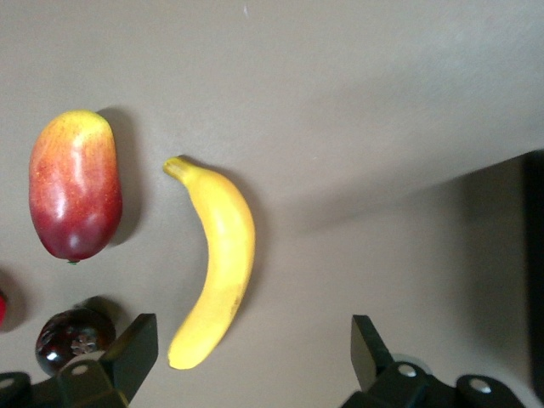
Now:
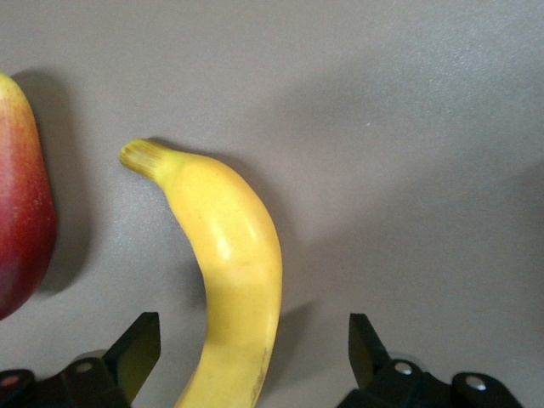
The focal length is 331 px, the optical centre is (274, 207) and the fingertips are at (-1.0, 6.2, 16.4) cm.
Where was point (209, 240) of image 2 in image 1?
[212, 222]
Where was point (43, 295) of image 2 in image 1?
[109, 245]
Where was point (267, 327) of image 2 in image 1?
[242, 273]
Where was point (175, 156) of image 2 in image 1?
[196, 171]
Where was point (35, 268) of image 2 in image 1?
[111, 229]
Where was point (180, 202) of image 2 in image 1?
[197, 199]
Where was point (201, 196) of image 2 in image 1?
[209, 197]
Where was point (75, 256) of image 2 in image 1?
[131, 223]
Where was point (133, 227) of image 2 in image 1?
[167, 208]
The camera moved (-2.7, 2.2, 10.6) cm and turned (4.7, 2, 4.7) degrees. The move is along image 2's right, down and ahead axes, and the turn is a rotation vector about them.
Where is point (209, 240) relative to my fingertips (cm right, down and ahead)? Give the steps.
Same point in image 1: (212, 222)
Lens distortion: small
Without the rotation = (212, 222) rotated by (-4.7, -2, -4.7) degrees = (202, 255)
Parallax in y = 255 - 240 = 15 px
Pixels from centre = 255 - 207 = 48 px
Depth = (focal length * move down - pixels from centre * move ahead) / parallax = (331 * 2.2 - 48 * 10.6) / 15 = (728.2 - 508.8) / 15 = 219.4 / 15 = 14.6 cm
Right of the camera = (x - centre x) * depth / focal length = (209 - 274) * 14.6 / 331 = -2.9 cm
Down from the camera = (y - centre y) * depth / focal length = (240 - 207) * 14.6 / 331 = 1.5 cm
From the fingertips = (right, down, depth) - fingertips = (-2.9, 1.5, 14.6) - (-1.0, 6.2, 16.4) = (-1.9, -4.7, -1.8) cm
Between the fingers? no
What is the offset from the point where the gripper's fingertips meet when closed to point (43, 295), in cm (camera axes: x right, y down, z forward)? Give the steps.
Same point in image 1: (109, 245)
Lens distortion: small
Without the rotation = (109, 245) rotated by (-4.7, -2, -4.7) degrees = (97, 288)
Parallax in x = 97 - 43 = 54 px
Pixels from centre = 97 - 274 = -177 px
Depth = (focal length * move right - pixels from centre * move ahead) / parallax = (331 * (-2.7) - (-177) * 10.6) / 54 = (-893.7 - (-1876.2)) / 54 = 982.5 / 54 = 18.2 cm
Right of the camera ~ -12.9 cm
Down from the camera ~ 4.9 cm
From the fingertips = (right, down, depth) - fingertips = (-12.9, 4.9, 18.2) - (-1.0, 6.2, 16.4) = (-11.9, -1.3, 1.8) cm
Between the fingers? no
